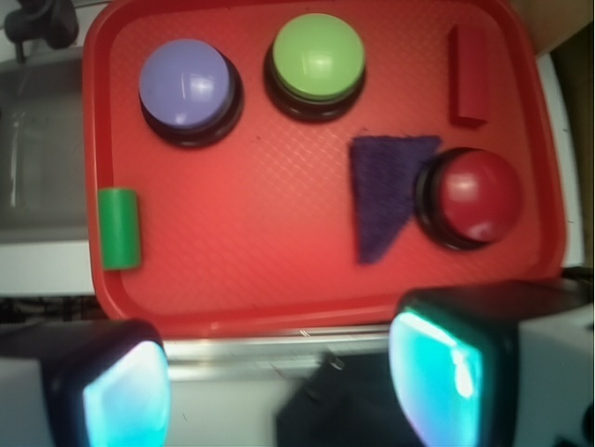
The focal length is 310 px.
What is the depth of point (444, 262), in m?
0.255
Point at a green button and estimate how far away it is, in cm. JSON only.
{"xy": [316, 62], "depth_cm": 22.9}
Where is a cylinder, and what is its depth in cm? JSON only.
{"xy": [119, 228], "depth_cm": 22.9}
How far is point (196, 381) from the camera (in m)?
0.244
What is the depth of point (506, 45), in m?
0.275
